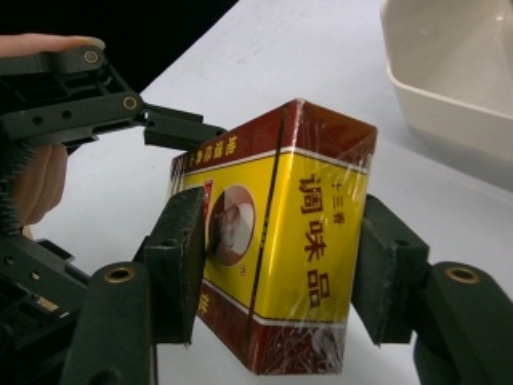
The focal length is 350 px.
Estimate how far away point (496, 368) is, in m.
0.047
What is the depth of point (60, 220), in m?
0.403
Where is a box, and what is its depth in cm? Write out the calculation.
Location: (281, 170)
Edges: (242, 362), (280, 107)
Size in the image = sqrt((280 - 242)^2 + (362 - 107)^2) = 258 px
Real size ≈ 6.5 cm
Distance = focal length * real size / size in the image = 350 * 6.5 / 258 = 8.8 cm
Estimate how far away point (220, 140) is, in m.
0.123
